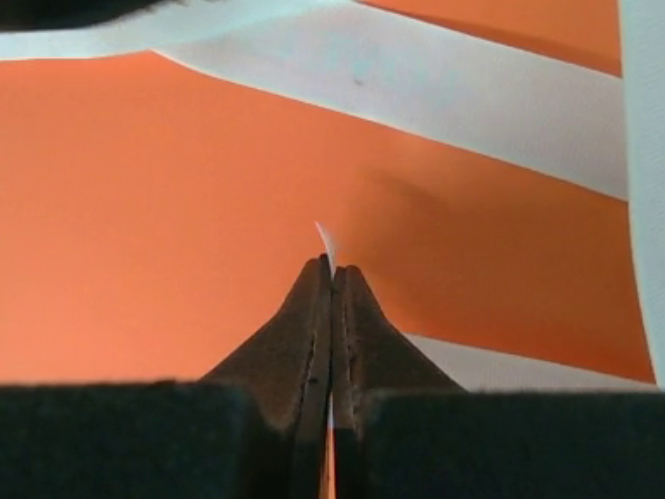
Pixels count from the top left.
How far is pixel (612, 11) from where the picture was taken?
13.1 centimetres.
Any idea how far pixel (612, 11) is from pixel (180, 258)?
That's roughly 10.9 centimetres.
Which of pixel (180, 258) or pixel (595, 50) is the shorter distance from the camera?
Pixel (595, 50).
